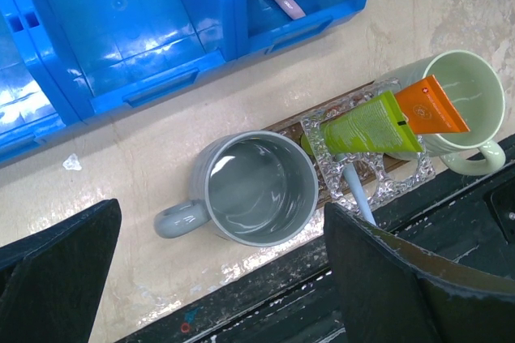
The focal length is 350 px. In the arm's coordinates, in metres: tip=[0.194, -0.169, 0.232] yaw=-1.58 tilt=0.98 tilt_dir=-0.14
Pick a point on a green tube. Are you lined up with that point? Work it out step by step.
Green tube: at (371, 130)
Spot straight below the gripper: (196, 201)
Gap right in the image ≈ 0.121 m
Gap up in the image ≈ 0.052 m
Image right, in the arm's axes = (cos(yaw), sin(yaw)) = (cos(-1.58), sin(-1.58)) = (-0.009, -1.000)
Image up, in the arm's axes = (-sin(yaw), cos(yaw)) = (1.000, -0.009)
Move = gap right × image right + gap up × image up = 0.121 × (-0.009, -1.000) + 0.052 × (1.000, -0.009) = (0.051, -0.121) m
Target = tip + move = (0.194, -0.169) + (0.051, -0.121) = (0.245, -0.290) m
Length of the move = √(0.051² + (-0.121)²) = 0.131 m
Lined up (within 0.02 m)? 0.131 ≥ 0.02, so no
